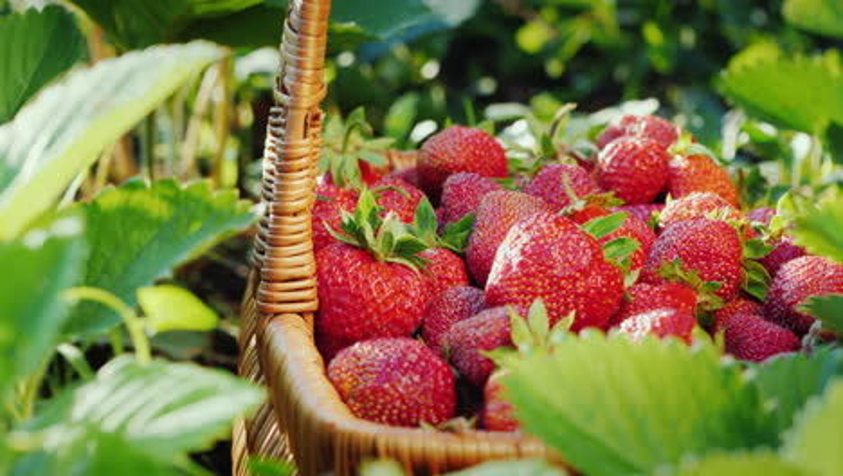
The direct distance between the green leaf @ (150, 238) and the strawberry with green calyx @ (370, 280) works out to 4.1 inches.
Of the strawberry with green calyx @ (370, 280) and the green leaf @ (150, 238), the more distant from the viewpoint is the strawberry with green calyx.
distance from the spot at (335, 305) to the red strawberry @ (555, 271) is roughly 3.0 inches
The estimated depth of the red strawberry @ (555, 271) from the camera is 18.5 inches.
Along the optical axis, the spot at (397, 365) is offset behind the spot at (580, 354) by 3.5 inches.
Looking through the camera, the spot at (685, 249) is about 20.0 inches away.
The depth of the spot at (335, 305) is 19.4 inches.
